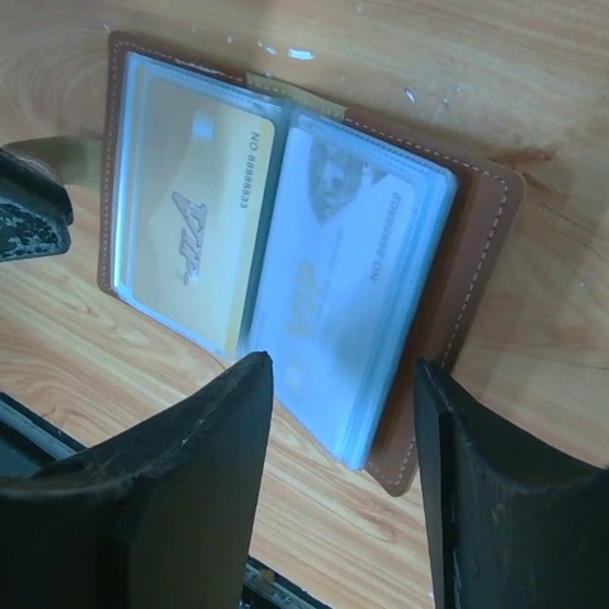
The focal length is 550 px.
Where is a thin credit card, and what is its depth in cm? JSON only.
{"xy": [198, 127], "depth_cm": 17.9}
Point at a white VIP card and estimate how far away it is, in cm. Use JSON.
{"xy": [362, 199], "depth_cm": 15.2}
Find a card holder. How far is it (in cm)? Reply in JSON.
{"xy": [489, 189], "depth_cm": 14.7}
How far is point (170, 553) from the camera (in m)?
0.073
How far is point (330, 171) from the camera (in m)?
0.156
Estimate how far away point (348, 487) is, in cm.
21.3
